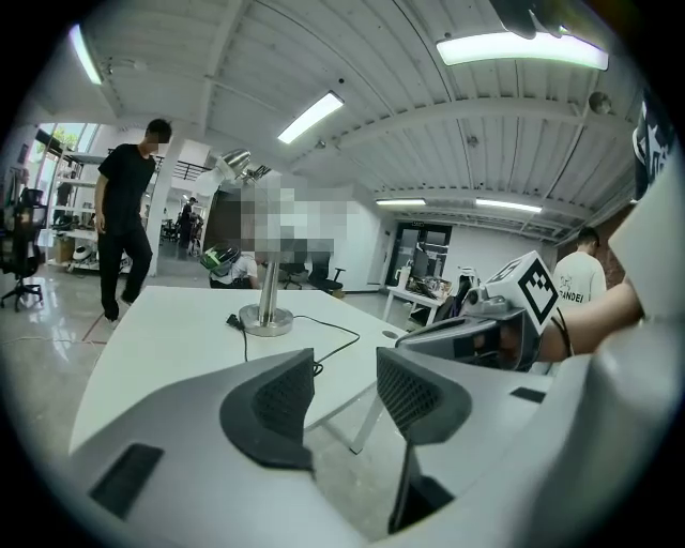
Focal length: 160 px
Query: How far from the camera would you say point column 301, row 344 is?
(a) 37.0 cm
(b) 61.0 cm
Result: a
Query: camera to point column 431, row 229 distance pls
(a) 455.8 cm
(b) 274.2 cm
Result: a
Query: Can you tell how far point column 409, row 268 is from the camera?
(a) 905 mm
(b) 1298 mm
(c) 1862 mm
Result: c
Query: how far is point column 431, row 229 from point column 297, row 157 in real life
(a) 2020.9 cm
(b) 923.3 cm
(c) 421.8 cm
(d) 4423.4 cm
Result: c
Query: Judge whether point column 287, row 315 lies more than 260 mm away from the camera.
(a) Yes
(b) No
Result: a
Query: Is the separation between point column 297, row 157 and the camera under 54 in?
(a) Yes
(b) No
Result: b
